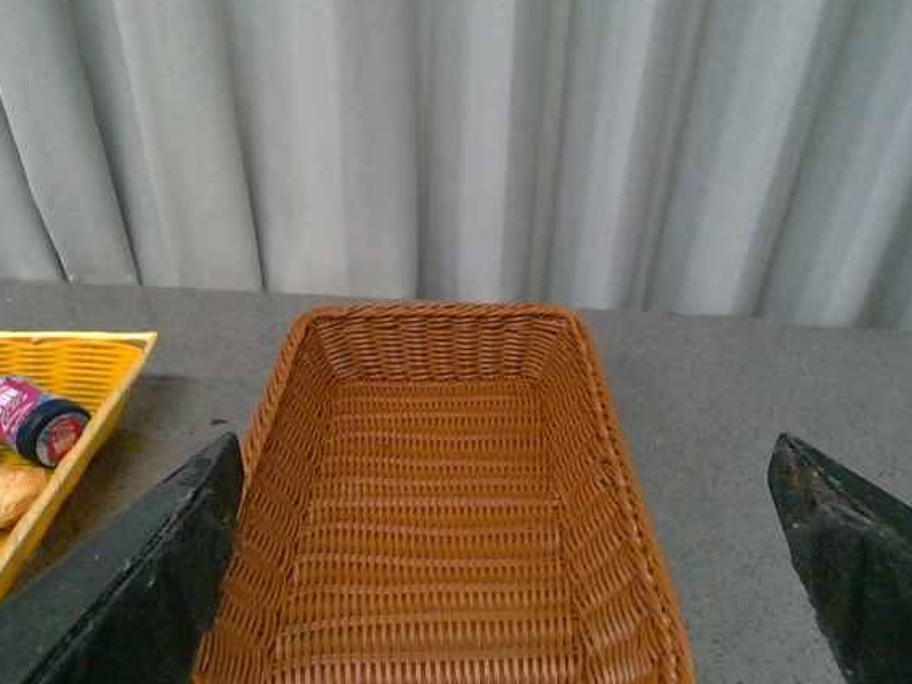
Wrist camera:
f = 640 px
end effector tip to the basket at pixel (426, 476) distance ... 36.7 centimetres
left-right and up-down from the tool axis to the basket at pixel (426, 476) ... 1.9 centimetres to the left, 26.2 centimetres down
